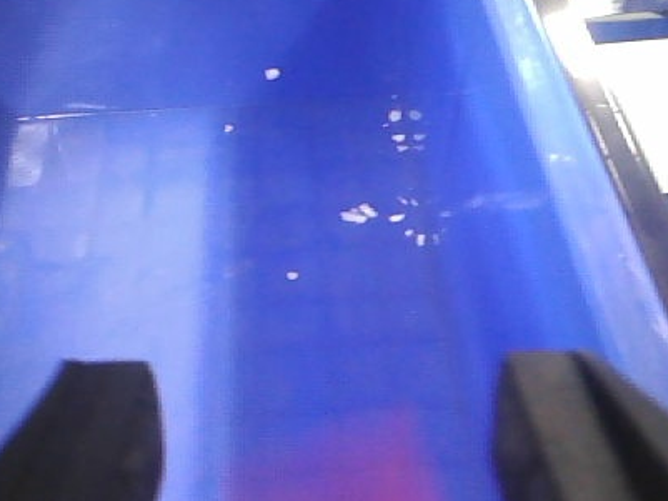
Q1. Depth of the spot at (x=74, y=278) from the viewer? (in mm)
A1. 429 millimetres or so.

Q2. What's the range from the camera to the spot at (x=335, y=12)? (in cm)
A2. Depth: 46.8 centimetres.

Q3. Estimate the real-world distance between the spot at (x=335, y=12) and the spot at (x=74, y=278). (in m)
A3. 0.208 metres or so.

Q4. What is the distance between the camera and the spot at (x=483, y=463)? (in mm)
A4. 368 millimetres or so.

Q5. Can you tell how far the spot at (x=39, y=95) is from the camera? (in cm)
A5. The spot at (x=39, y=95) sits about 49.2 centimetres away.

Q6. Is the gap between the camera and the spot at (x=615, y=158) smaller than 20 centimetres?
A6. Nope.

